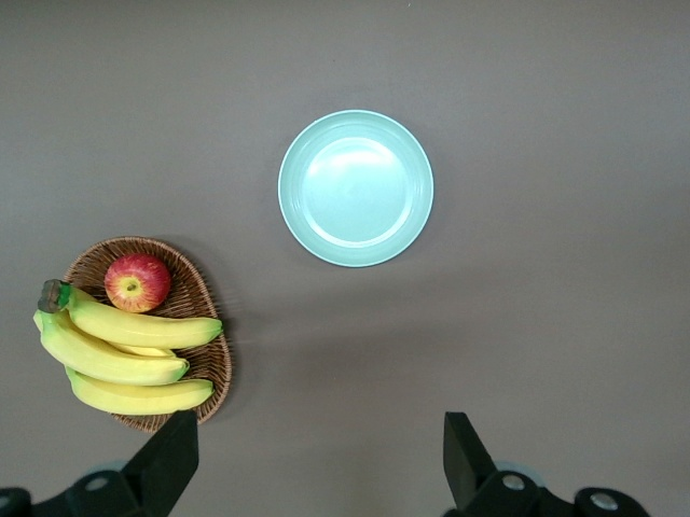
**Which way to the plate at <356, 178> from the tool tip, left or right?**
Right.

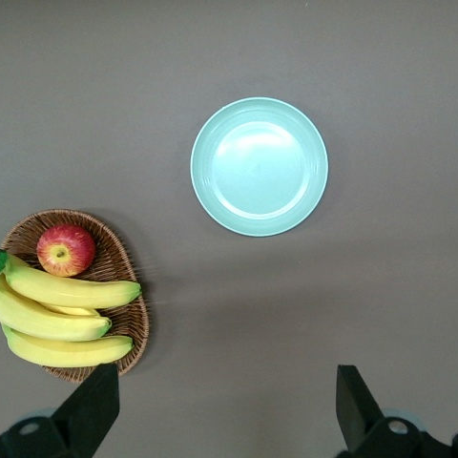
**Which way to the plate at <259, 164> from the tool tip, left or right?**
Right.

